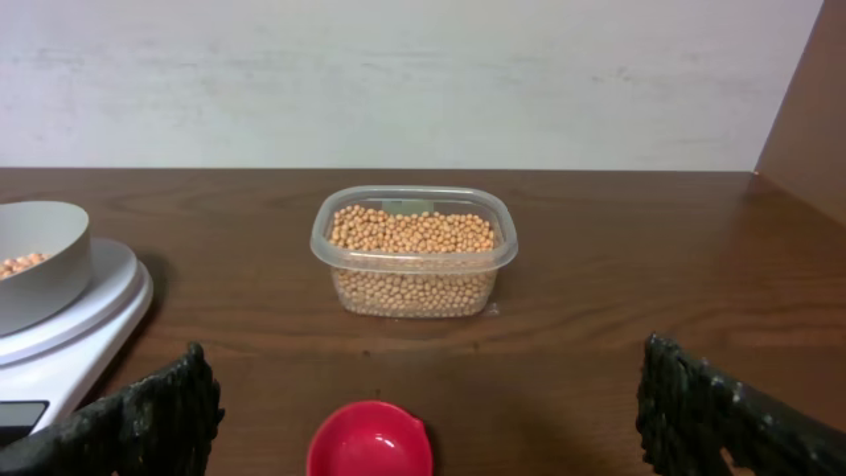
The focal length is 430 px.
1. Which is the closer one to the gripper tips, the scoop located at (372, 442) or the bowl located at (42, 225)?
The scoop.
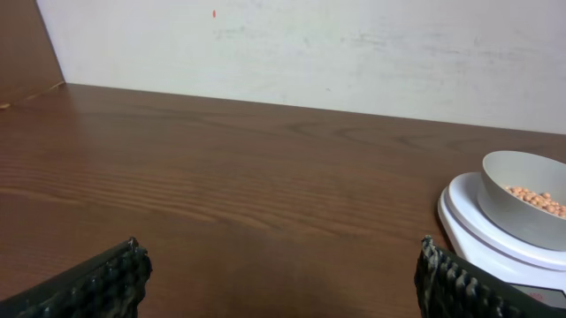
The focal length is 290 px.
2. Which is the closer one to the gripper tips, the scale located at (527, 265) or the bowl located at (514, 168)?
The scale.
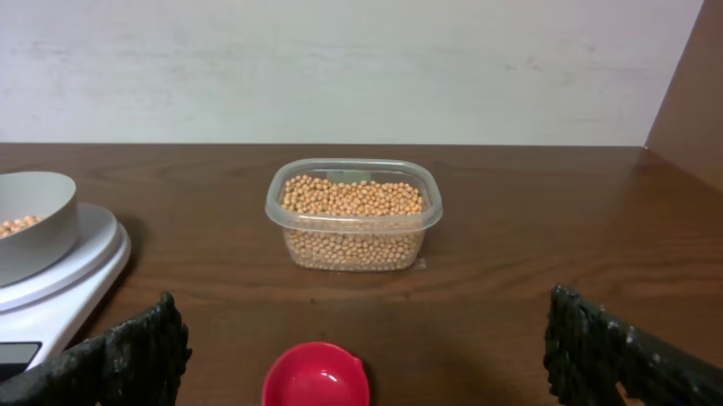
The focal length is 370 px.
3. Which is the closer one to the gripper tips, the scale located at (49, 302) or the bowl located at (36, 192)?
The scale.
